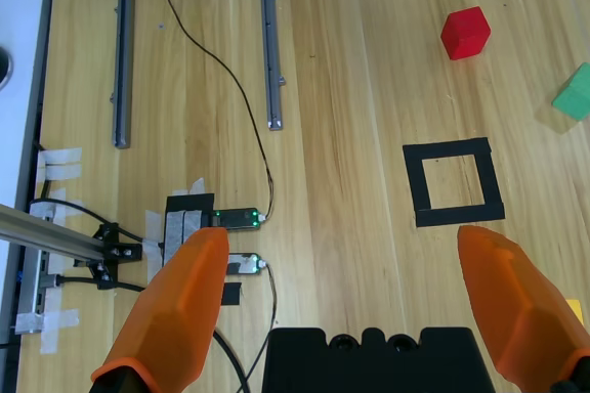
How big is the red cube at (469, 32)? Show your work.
True span ≈ 5.8 cm
Edges: (442, 39), (489, 27)
Apparent span = √((489 - 442)² + (39 - 27)²) = 49 px
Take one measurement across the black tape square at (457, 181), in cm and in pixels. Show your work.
True span ≈ 10.0 cm
Edges: (410, 187), (494, 177)
Apparent span = √((494 - 410)² + (187 - 177)²) = 85 px
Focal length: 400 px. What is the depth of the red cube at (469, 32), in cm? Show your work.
Distance from the camera = focal length · true span / apparent span = 400 · 5.8 / 49 = 47.3 cm
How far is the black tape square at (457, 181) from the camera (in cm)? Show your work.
Distance from the camera = focal length · true span / apparent span = 400 · 10.0 / 85 = 47.1 cm
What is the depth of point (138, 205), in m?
0.47
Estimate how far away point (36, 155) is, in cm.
49.3
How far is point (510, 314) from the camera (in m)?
0.11
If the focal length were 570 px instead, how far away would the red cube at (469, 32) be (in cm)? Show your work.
Distance from the camera = focal length · true span / apparent span = 570 · 5.8 / 49 = 67.5 cm
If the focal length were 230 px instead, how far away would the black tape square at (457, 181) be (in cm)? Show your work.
Distance from the camera = focal length · true span / apparent span = 230 · 10.0 / 85 = 27.1 cm
